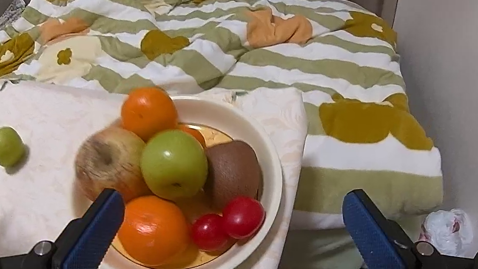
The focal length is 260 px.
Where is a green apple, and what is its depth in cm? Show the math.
Location: (172, 158)
Endpoints: (165, 131), (182, 198)
Apparent size = √((182 - 165)² + (198 - 131)²) = 69 px
Real size ≈ 5.3 cm
Depth = focal length × real size / apparent size = 260 × 5.3 / 69 = 20.0 cm
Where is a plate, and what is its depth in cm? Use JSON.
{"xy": [196, 110], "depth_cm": 28.6}
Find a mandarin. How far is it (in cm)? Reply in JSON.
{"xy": [154, 236], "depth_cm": 16.7}
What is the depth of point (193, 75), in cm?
59.9
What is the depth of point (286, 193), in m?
0.223
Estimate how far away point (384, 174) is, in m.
0.355
